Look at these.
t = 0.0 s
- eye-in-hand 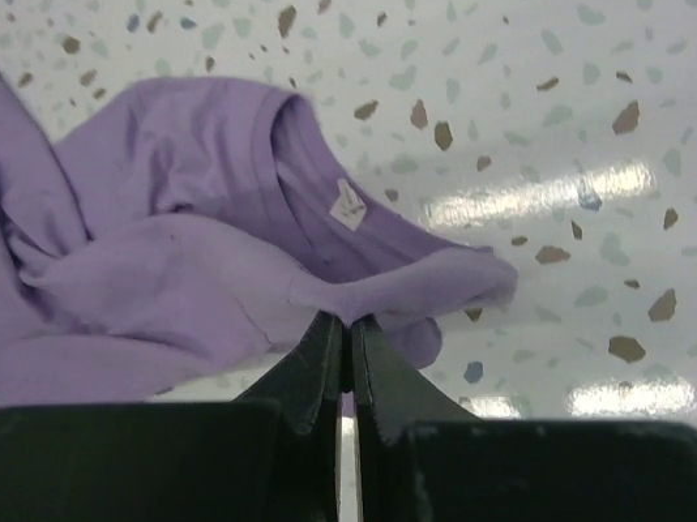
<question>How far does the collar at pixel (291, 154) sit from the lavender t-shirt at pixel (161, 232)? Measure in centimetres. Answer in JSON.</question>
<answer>{"answer_cm": 11.6}</answer>
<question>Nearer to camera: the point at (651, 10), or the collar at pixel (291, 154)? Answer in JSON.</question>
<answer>{"answer": "point at (651, 10)"}</answer>
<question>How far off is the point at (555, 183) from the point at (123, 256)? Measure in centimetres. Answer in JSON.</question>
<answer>{"answer_cm": 32.3}</answer>
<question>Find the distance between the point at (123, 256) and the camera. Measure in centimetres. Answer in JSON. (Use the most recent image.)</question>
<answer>{"answer_cm": 40.3}</answer>
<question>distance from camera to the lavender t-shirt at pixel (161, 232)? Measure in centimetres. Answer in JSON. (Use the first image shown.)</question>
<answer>{"answer_cm": 39.1}</answer>
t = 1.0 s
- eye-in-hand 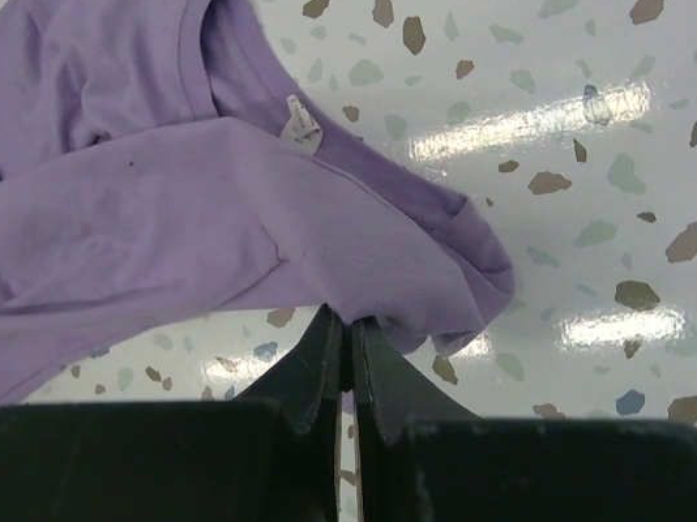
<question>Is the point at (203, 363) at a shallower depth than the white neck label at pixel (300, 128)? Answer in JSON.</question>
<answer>{"answer": false}</answer>
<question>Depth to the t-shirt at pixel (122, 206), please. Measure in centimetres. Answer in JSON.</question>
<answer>{"answer_cm": 33.7}</answer>
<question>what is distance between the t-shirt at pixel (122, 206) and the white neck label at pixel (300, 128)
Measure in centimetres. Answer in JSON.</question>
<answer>{"answer_cm": 13.4}</answer>
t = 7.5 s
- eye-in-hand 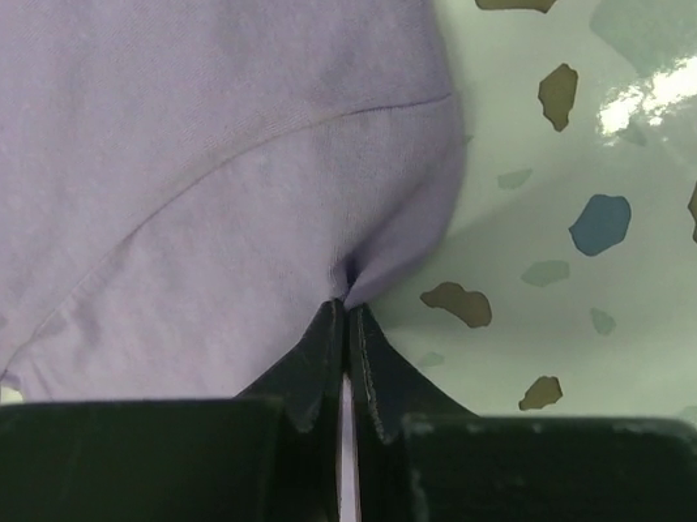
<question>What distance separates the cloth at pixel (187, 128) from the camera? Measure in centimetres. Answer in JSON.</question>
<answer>{"answer_cm": 13.9}</answer>
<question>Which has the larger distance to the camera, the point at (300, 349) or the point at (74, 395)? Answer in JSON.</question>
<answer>{"answer": "point at (74, 395)"}</answer>
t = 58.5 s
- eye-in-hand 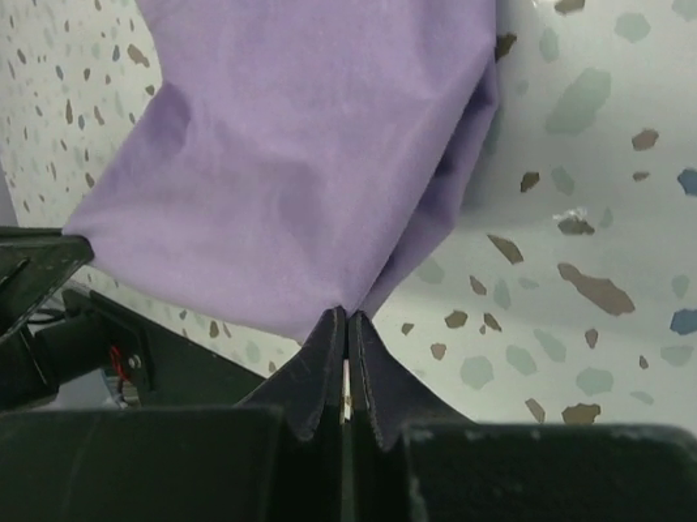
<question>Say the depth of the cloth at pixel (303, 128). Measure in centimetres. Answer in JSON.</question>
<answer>{"answer_cm": 24.0}</answer>
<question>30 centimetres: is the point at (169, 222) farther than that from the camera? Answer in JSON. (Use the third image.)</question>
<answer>{"answer": false}</answer>
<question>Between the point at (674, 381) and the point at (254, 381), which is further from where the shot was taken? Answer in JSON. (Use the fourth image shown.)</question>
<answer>{"answer": "point at (254, 381)"}</answer>
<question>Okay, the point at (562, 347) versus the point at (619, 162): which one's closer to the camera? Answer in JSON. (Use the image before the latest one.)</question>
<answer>{"answer": "point at (619, 162)"}</answer>
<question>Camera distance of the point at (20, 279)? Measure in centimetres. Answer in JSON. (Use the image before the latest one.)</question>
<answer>{"answer_cm": 19.0}</answer>
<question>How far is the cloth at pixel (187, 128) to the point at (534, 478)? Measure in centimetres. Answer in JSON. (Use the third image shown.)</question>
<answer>{"answer_cm": 13.1}</answer>
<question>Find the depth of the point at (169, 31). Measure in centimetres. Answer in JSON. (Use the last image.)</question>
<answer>{"answer_cm": 29.4}</answer>
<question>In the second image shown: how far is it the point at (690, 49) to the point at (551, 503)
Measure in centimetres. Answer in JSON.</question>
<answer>{"answer_cm": 28.5}</answer>
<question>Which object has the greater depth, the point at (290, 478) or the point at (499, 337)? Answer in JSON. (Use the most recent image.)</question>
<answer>{"answer": "point at (499, 337)"}</answer>
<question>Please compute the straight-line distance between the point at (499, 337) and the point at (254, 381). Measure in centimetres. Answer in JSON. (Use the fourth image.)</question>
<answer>{"answer_cm": 21.9}</answer>
